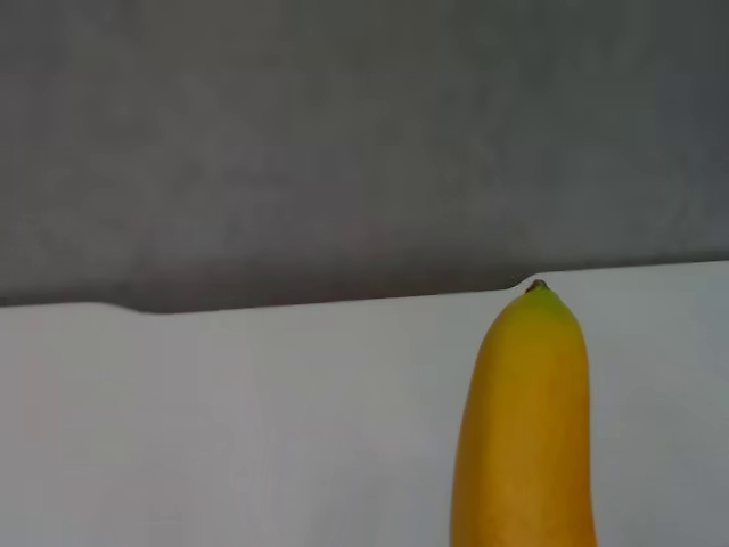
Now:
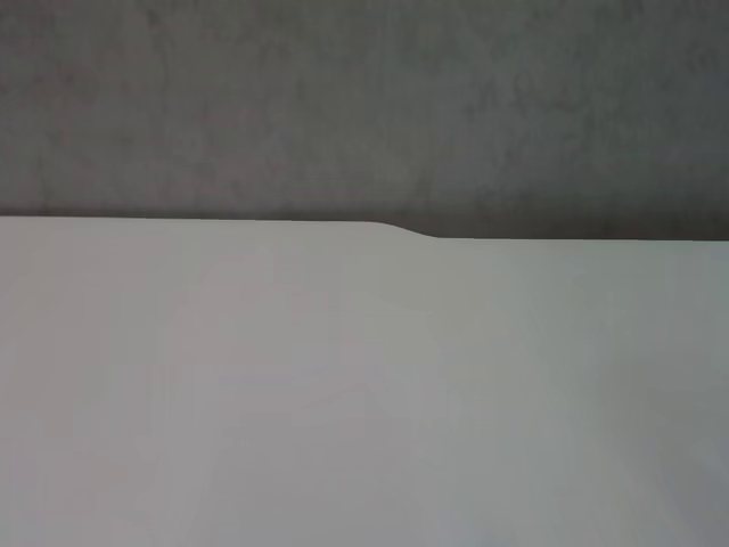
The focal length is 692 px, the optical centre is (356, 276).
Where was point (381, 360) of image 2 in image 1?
[75, 458]
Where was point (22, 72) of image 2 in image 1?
out of view
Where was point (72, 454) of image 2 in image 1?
out of view
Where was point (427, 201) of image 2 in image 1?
[151, 269]
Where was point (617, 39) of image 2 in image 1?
[309, 112]
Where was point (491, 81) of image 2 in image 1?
[193, 152]
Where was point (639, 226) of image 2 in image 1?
[365, 278]
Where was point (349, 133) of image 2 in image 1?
[48, 208]
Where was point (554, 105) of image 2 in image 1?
[261, 173]
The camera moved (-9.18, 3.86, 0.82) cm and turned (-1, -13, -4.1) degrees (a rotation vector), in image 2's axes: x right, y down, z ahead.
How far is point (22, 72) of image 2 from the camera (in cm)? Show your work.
Same point in image 1: out of view, so can't triangulate
Depth by eye: about 48.9 cm
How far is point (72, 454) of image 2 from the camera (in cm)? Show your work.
Same point in image 1: out of view, so can't triangulate
Depth by eye: about 37.8 cm
